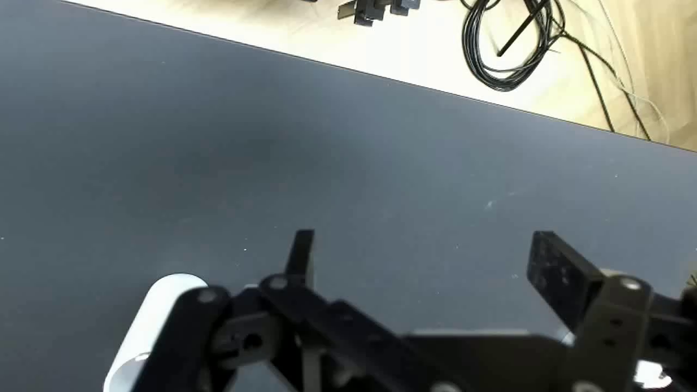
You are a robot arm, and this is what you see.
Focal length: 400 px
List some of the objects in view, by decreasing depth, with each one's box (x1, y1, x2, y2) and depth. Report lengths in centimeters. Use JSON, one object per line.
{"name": "coiled black cable", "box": [460, 0, 651, 140], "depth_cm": 158.8}
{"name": "white cylinder", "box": [103, 273, 207, 392], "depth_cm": 35.3}

